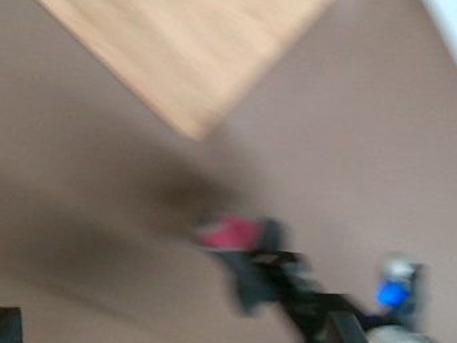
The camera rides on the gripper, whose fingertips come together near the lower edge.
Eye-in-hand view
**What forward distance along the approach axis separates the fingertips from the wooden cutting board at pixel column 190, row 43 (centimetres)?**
40.7

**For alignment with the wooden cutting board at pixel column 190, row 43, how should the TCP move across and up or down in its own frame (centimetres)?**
0.9 left and 13.7 up

